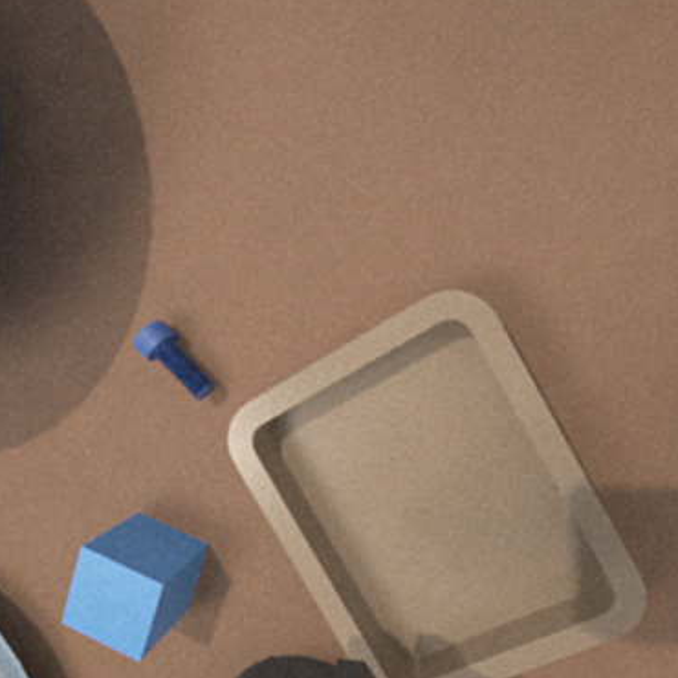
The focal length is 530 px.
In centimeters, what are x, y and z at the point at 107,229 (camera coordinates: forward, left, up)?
(18.6, 7.7, 3.5)

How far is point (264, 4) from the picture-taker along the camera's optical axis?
6.65 inches

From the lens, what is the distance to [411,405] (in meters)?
0.160

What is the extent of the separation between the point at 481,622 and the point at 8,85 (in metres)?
0.235

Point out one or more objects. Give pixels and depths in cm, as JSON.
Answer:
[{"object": "tray", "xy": [437, 506], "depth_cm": 15.9}, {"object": "cube", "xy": [134, 583], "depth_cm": 15.7}, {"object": "bolt", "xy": [174, 358], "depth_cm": 17.2}]

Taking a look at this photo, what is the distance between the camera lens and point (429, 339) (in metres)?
0.158

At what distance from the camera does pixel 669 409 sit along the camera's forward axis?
0.145m

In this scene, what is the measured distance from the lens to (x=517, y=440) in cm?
15.3

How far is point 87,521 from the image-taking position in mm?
194

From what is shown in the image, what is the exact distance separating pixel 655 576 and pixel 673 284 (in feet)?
0.282

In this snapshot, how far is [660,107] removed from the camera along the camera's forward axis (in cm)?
14.4

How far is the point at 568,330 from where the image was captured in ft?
0.495

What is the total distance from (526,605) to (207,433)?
11.8 centimetres

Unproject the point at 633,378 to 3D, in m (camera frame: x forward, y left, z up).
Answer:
(0.147, -0.085, -0.012)
